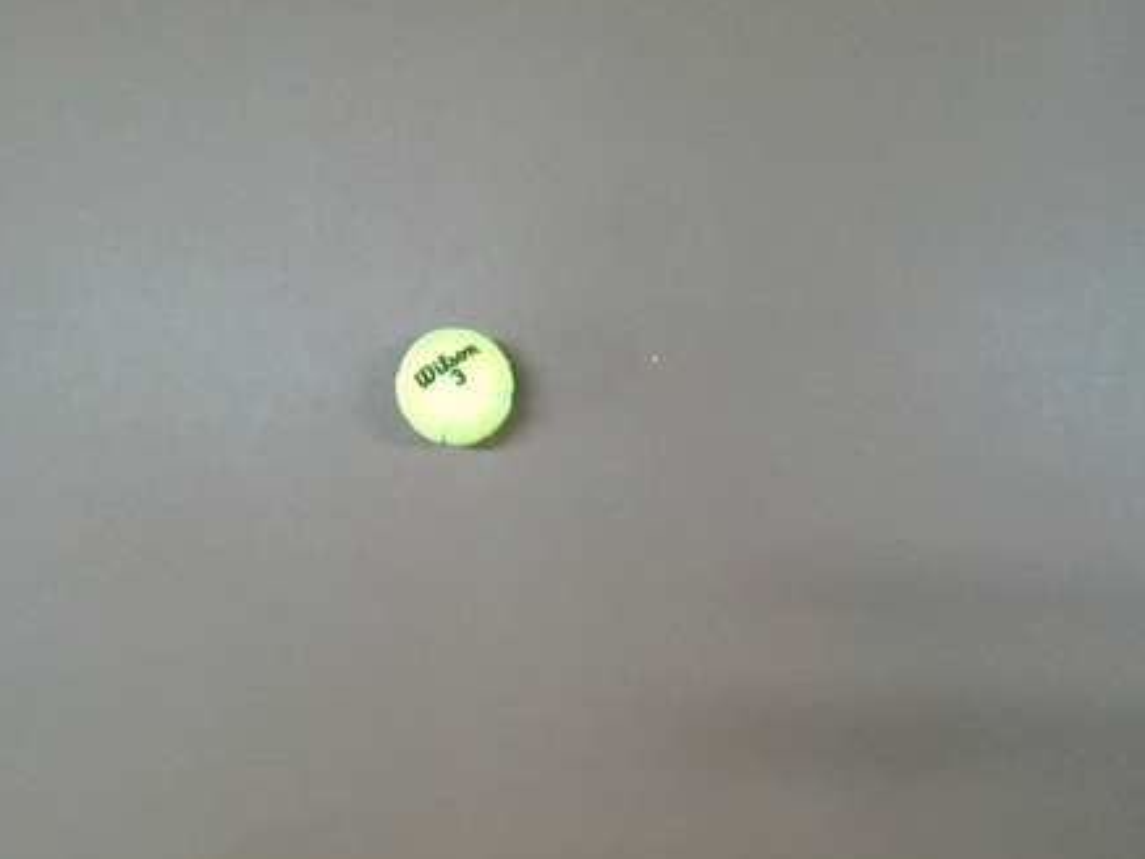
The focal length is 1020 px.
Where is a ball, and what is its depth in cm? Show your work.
Pixel: (451, 375)
Opposite edges: (396, 386), (512, 386)
Apparent size = 512 - 396 = 116 px
Real size ≈ 6.7 cm
Depth = focal length × real size / apparent size = 1020 × 6.7 / 116 = 58.9 cm
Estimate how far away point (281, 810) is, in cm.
68.1
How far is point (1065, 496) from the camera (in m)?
0.642
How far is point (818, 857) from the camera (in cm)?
67.5
